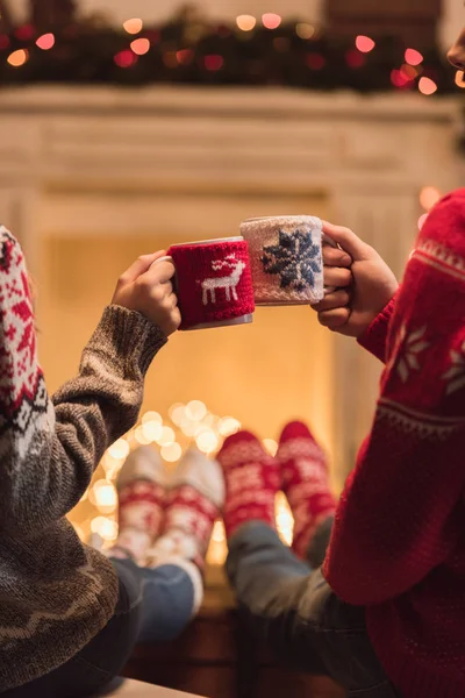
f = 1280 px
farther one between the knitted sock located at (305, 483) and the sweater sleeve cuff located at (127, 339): The knitted sock
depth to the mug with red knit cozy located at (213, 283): 5 ft
